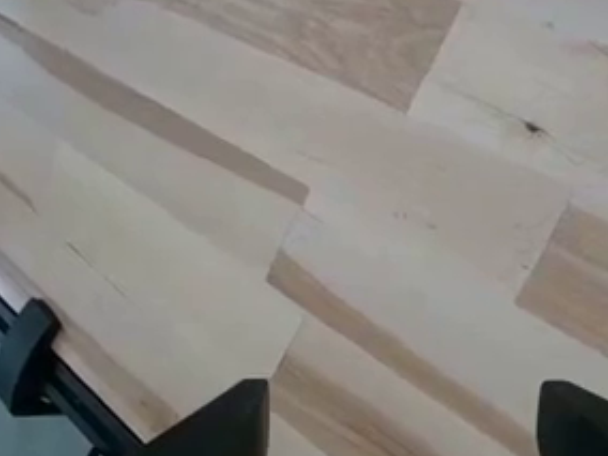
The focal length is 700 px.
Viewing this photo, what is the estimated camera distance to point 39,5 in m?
0.44

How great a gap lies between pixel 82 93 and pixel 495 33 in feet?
0.78

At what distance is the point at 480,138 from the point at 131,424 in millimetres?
208

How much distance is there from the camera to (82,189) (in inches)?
15.07

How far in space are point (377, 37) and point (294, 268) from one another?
3.94 inches

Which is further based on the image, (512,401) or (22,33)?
(22,33)

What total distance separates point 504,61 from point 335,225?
0.09m

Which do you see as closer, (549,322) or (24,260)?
(549,322)

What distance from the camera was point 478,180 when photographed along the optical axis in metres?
0.25

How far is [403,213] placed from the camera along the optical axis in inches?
10.44

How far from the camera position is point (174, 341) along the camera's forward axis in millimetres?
322

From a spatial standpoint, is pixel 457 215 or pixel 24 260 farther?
pixel 24 260

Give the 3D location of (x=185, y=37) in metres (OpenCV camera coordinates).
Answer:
(-0.058, -0.094, 0.356)

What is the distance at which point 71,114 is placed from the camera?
15.72 inches

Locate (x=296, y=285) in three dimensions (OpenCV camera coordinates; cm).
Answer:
(-0.3, 2.4, 28.8)

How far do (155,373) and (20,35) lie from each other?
243 millimetres

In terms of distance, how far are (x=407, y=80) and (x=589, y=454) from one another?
0.693 feet

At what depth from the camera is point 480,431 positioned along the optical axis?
0.758 ft

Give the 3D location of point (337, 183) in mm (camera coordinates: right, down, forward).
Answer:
(14, -18, 286)

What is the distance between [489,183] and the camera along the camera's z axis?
247 millimetres

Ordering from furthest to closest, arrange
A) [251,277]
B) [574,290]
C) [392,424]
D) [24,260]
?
[24,260] → [251,277] → [392,424] → [574,290]

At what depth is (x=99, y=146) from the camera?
381mm

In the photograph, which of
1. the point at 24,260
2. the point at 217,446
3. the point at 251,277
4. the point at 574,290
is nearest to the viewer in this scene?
the point at 217,446
